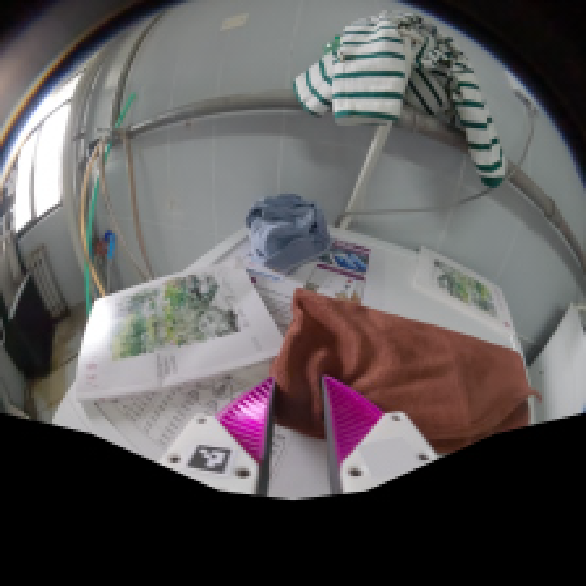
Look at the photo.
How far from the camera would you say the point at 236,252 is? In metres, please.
~0.36 m
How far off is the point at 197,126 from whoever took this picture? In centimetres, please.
~46 cm
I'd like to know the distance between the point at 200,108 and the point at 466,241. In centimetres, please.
~68 cm
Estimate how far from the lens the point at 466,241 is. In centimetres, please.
~40 cm
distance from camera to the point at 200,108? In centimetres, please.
~36 cm
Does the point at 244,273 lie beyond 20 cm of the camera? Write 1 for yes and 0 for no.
1
